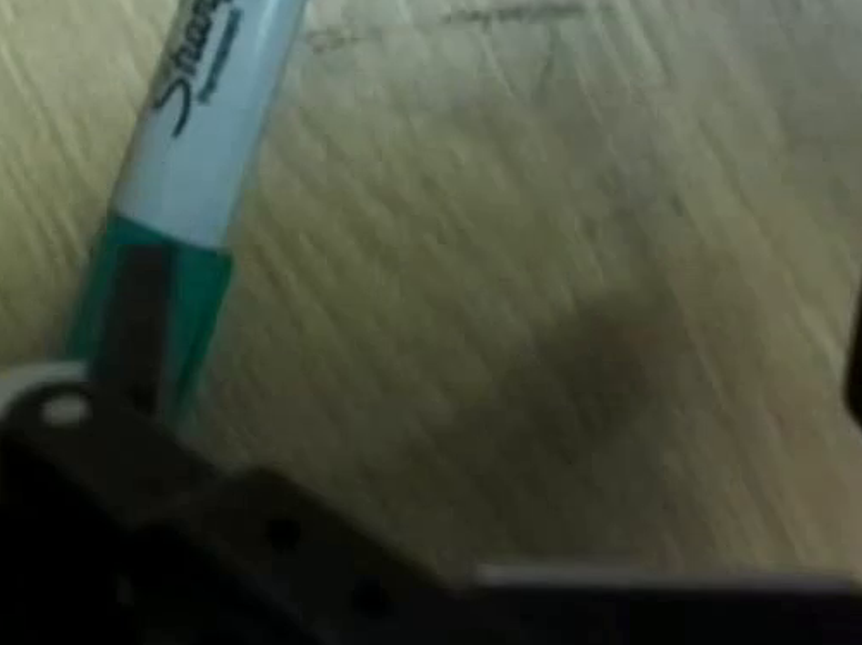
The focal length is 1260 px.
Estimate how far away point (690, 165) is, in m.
0.198
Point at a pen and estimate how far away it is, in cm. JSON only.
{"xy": [224, 52], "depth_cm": 18.9}
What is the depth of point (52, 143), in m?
0.201
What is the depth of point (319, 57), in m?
0.199
